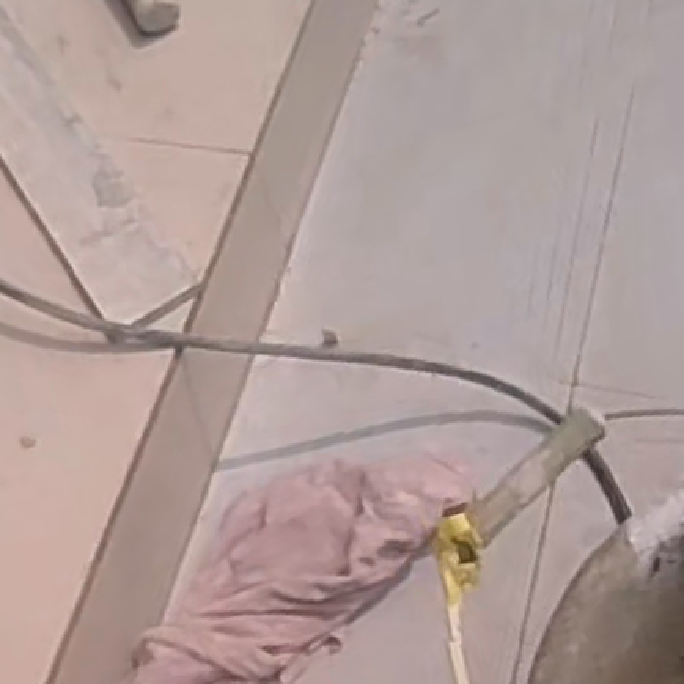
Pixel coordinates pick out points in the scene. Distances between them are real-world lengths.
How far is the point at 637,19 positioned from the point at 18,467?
50.9 centimetres

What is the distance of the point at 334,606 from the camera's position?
0.608 m

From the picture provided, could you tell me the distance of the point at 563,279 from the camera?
0.723 metres

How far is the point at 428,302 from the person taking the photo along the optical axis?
0.729m

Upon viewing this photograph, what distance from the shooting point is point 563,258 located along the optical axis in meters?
0.732

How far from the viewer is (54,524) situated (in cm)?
57.4

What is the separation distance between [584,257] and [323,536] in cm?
24.5

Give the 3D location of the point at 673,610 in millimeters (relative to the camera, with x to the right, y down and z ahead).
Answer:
(132, 107, 473)

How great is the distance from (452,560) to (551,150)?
41.9cm

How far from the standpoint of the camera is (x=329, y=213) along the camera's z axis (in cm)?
76.3

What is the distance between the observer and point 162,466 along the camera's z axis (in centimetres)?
62.0

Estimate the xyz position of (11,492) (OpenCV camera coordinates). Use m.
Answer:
(-0.163, 0.075, 0.587)

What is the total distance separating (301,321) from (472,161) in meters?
0.162

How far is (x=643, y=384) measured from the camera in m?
0.668

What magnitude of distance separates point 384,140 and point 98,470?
1.049 feet

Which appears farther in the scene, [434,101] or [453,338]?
[434,101]

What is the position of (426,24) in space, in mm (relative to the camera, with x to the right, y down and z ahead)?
(59, -221, 833)

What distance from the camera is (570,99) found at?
79.0 cm

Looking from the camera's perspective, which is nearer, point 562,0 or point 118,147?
point 118,147

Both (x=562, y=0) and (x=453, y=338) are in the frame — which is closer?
(x=453, y=338)

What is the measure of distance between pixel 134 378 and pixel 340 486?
12.1 cm
